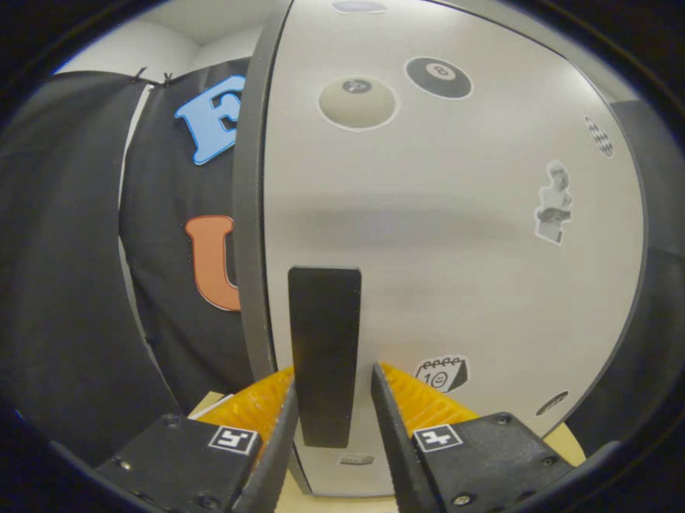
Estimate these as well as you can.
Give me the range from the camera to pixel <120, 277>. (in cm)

It's 53.2 centimeters away.

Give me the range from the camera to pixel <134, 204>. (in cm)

It's 56.2 centimeters away.

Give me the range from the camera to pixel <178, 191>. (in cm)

It's 59.3 centimeters away.

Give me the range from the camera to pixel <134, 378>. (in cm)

It's 48.9 centimeters away.

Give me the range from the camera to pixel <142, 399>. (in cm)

It's 48.2 centimeters away.

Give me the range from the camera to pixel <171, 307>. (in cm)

It's 60.0 centimeters away.

